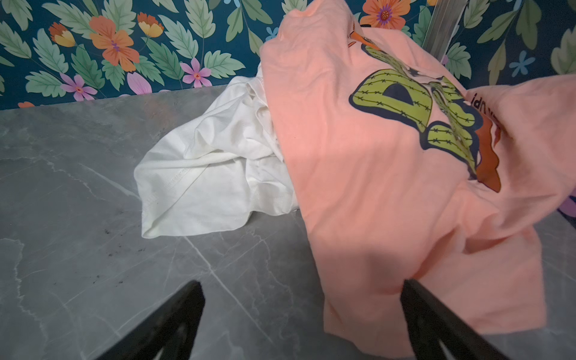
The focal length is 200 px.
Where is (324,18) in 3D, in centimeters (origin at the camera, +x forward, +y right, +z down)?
(20.7, 2.3, -15.0)

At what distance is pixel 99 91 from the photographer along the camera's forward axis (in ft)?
1.386

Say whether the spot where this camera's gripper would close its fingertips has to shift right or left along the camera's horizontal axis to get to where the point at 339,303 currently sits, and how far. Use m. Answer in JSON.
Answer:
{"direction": "right", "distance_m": 0.027}

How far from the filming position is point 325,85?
0.178 m

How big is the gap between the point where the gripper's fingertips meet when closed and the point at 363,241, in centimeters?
7.6

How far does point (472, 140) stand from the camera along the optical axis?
0.702 feet

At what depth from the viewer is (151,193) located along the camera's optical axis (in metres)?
0.211

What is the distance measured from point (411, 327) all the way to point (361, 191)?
0.092 m

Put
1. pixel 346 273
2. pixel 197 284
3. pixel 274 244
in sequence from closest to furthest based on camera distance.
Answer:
1. pixel 197 284
2. pixel 346 273
3. pixel 274 244

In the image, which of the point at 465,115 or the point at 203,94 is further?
the point at 203,94

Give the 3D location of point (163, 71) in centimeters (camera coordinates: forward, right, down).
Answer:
(40.6, -27.8, -19.3)

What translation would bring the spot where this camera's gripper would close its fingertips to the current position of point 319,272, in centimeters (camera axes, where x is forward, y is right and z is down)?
(5.8, 1.4, 1.9)

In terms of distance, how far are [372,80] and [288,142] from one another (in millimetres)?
96

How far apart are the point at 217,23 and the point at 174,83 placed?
0.502 ft

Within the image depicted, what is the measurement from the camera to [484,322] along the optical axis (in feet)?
0.432

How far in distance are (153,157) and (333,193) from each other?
21.1 cm

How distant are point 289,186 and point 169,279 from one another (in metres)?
0.130

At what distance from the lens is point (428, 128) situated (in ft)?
0.582

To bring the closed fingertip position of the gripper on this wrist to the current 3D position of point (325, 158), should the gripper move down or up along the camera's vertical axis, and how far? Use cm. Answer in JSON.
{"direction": "up", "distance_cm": 6.2}

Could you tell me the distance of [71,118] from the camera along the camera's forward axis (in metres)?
0.355

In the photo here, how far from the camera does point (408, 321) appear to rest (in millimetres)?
85

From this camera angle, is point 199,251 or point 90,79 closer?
point 199,251

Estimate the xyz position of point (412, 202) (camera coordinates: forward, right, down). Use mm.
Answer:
(157, 86, 21)

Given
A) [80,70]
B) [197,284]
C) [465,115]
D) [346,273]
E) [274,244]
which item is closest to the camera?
[197,284]

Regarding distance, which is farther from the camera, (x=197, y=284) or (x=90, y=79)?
(x=90, y=79)

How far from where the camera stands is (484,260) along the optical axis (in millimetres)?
137

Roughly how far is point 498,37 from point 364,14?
0.204m
